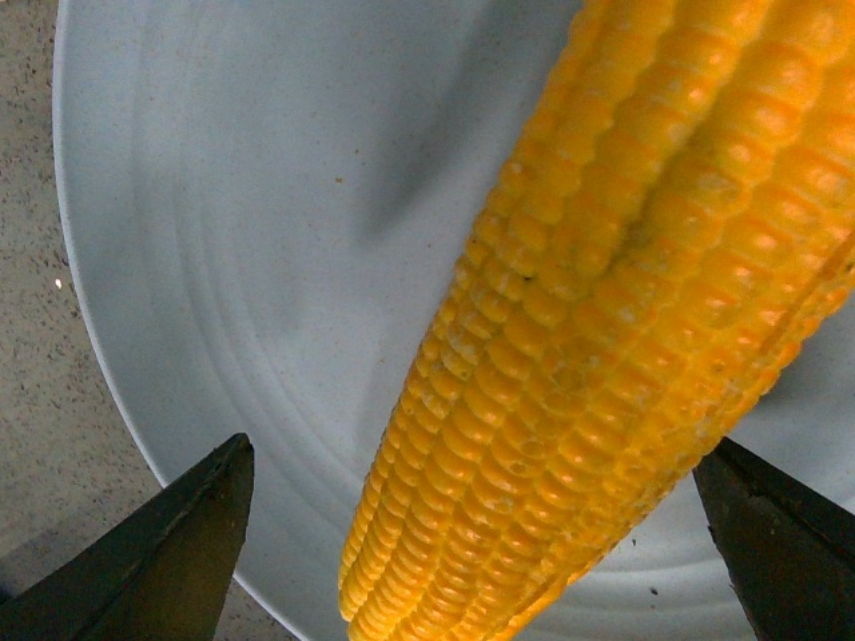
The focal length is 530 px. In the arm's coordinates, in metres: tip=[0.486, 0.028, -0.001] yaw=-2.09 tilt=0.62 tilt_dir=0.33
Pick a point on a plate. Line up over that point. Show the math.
Plate: pixel (277, 167)
Spot straight below the gripper: (469, 446)
Error right in the picture ≈ -0.058 m
Error up in the picture ≈ 0.055 m
Picture right, in the arm's axes = (cos(yaw), sin(yaw)) = (cos(-2.09), sin(-2.09)) = (-0.496, -0.868)
Picture up, in the arm's axes = (-sin(yaw), cos(yaw)) = (0.868, -0.496)
Move = error right * picture right + error up * picture up = -0.058 * (-0.496, -0.868) + 0.055 * (0.868, -0.496) = (0.077, 0.023) m
New position = tip + move = (0.486, 0.028) + (0.077, 0.023) = (0.563, 0.051) m
Length of the move = sqrt(0.077^2 + 0.023^2) = 0.080 m
Lined up to begin with (within 0.02 m)? 0.080 >= 0.02, so no
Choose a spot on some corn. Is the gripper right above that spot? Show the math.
Corn: pixel (660, 246)
Spot straight below the gripper: (469, 446)
Error right in the picture ≈ 0.032 m
Error up in the picture ≈ 0.037 m
Picture right, in the arm's axes = (cos(yaw), sin(yaw)) = (cos(-2.09), sin(-2.09)) = (-0.496, -0.868)
Picture up, in the arm's axes = (-sin(yaw), cos(yaw)) = (0.868, -0.496)
Move = error right * picture right + error up * picture up = 0.032 * (-0.496, -0.868) + 0.037 * (0.868, -0.496) = (0.016, -0.046) m
New position = tip + move = (0.486, 0.028) + (0.016, -0.046) = (0.502, -0.018) m
Length of the move = sqrt(0.016^2 + (-0.046)^2) = 0.049 m
Lined up (within 0.02 m)? 0.049 >= 0.02, so no
